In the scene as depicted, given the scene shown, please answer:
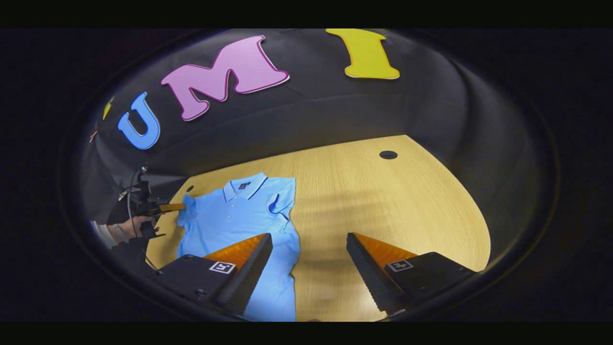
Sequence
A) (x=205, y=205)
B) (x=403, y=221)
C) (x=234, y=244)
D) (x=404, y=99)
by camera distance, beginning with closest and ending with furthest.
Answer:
(x=234, y=244), (x=403, y=221), (x=404, y=99), (x=205, y=205)

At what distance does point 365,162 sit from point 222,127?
1.624 feet

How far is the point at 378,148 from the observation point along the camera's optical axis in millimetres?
450

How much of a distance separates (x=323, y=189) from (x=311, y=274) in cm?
23.8

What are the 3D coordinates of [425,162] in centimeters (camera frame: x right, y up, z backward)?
(38.8, 8.1, -33.6)

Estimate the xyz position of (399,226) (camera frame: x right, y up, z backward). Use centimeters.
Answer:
(19.0, -10.0, -23.7)

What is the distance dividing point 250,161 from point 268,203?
0.327m

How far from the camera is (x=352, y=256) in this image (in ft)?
0.391

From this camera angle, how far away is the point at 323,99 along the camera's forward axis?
1.173 ft

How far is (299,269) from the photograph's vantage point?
23.0 centimetres

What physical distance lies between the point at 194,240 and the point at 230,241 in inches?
6.92

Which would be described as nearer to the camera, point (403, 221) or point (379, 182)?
point (403, 221)

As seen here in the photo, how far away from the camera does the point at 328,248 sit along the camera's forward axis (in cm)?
25.2

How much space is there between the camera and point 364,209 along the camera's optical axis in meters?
0.297

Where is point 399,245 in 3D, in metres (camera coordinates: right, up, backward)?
(0.179, -0.134, -0.208)

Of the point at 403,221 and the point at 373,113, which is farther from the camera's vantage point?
the point at 373,113

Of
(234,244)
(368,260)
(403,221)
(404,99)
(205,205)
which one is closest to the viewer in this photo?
(368,260)

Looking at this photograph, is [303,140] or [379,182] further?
[303,140]

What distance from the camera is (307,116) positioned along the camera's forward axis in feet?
1.369

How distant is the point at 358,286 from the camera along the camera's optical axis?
6.92 inches

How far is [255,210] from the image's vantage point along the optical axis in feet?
1.225

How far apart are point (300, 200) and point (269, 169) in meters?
0.211

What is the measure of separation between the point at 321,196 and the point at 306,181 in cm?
7.6
